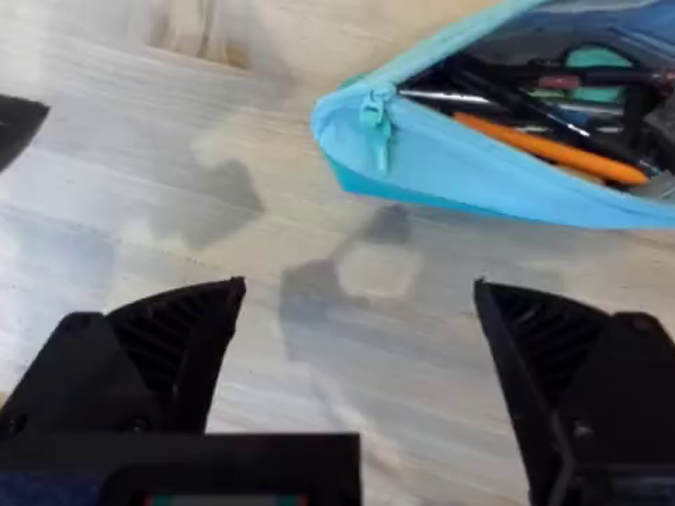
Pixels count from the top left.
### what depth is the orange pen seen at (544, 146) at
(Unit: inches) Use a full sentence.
The z-distance from the camera to the orange pen seen at (544, 146) is 11.4 inches.

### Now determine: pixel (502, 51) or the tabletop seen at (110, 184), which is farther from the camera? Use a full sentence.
Of pixel (502, 51) and the tabletop seen at (110, 184), the one farther from the camera is the tabletop seen at (110, 184).

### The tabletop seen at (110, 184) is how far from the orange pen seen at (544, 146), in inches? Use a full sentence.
A string stretched from the orange pen seen at (544, 146) to the tabletop seen at (110, 184) would measure 11.7 inches.

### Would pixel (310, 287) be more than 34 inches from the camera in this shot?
no

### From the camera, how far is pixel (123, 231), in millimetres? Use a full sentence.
Relative to the camera, pixel (123, 231) sits at a depth of 377 millimetres.

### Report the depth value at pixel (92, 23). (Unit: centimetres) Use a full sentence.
Seen from the camera, pixel (92, 23) lies at a depth of 37.4 centimetres.

